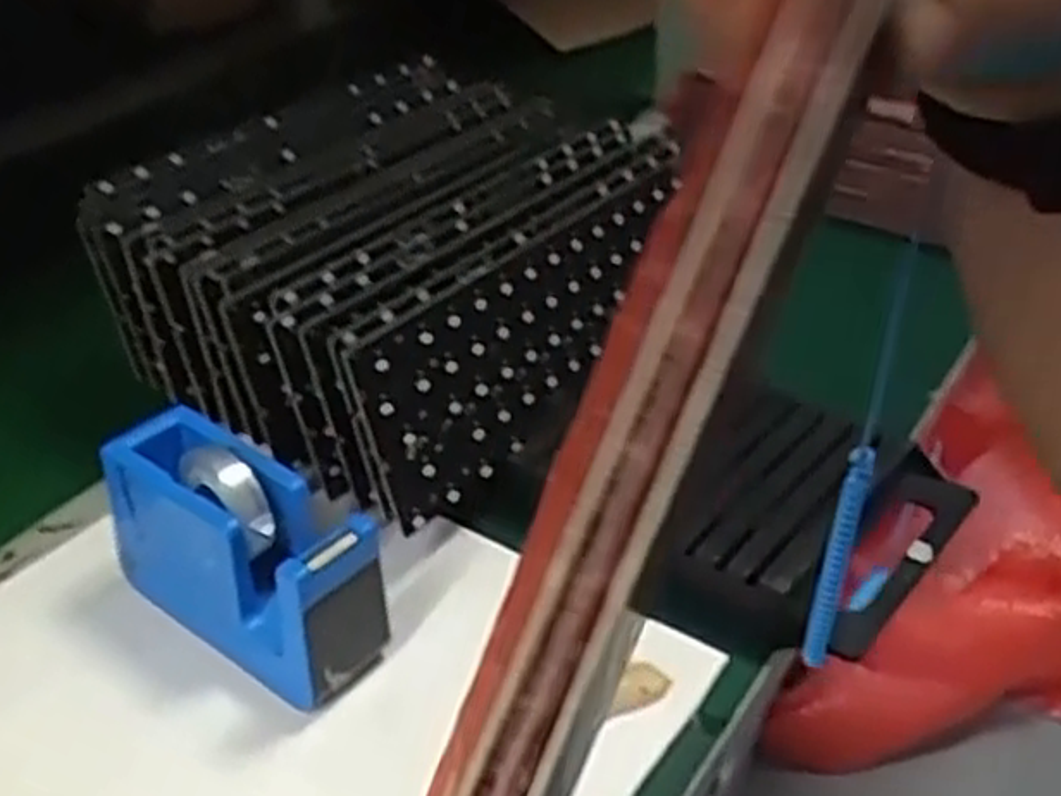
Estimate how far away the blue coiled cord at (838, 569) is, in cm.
46.4
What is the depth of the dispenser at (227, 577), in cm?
50.6
